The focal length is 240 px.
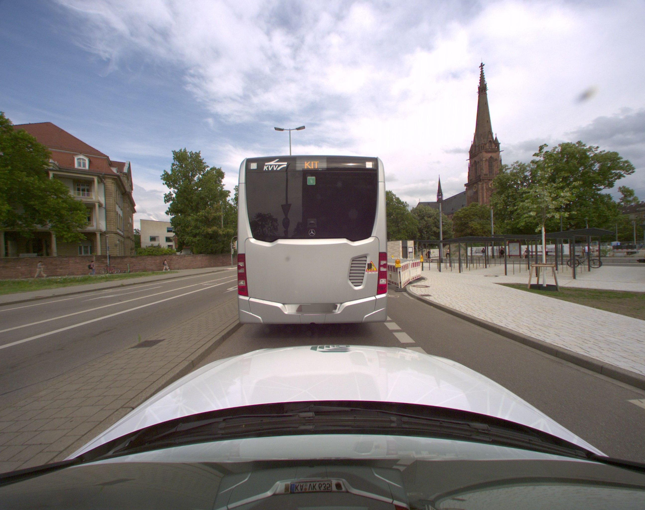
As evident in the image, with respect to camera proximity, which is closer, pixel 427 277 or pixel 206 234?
pixel 427 277

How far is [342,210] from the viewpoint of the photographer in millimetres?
3973

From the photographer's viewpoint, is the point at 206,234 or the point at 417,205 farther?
the point at 417,205

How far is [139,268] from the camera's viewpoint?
105ft

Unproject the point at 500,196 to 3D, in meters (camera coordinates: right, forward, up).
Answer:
(37.97, 52.91, 12.30)

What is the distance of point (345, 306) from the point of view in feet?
12.8

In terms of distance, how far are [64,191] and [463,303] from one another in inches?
1603

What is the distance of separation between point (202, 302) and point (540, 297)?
1125 centimetres

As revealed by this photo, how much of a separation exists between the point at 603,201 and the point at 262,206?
63249 millimetres

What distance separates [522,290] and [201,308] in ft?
37.9

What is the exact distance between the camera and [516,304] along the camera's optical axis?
21.7 feet

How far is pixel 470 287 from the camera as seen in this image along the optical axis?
9931 millimetres

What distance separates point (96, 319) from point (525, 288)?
15.0 m

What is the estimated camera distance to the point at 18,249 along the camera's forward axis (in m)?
33.2

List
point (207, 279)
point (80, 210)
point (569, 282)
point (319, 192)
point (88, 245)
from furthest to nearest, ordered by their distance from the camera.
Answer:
point (88, 245) > point (80, 210) > point (207, 279) > point (569, 282) > point (319, 192)

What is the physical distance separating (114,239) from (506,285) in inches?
2031

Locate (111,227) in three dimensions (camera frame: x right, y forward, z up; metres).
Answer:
(-34.94, 39.13, 4.21)

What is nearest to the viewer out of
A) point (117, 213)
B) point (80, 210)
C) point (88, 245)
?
point (80, 210)

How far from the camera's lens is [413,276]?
40.4ft

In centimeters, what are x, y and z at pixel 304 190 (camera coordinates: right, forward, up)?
(-36, 385, 99)

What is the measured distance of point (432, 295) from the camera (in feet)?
26.3

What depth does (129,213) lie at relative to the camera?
56.5 m

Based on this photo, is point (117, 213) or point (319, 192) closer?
point (319, 192)
